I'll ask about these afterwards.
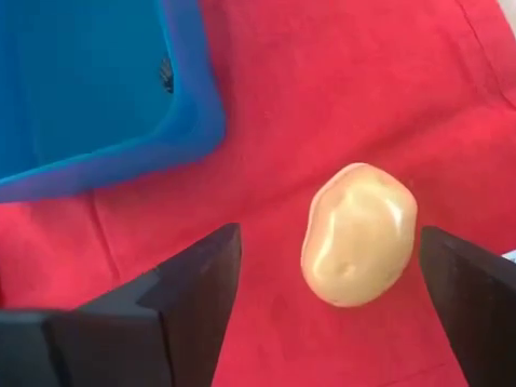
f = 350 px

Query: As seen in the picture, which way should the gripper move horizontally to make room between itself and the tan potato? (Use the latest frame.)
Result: left
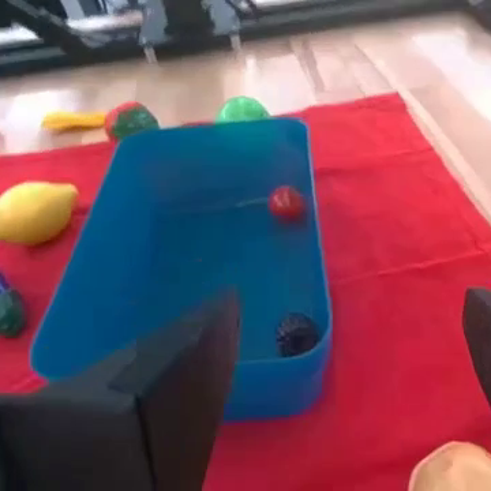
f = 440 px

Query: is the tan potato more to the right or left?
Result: right
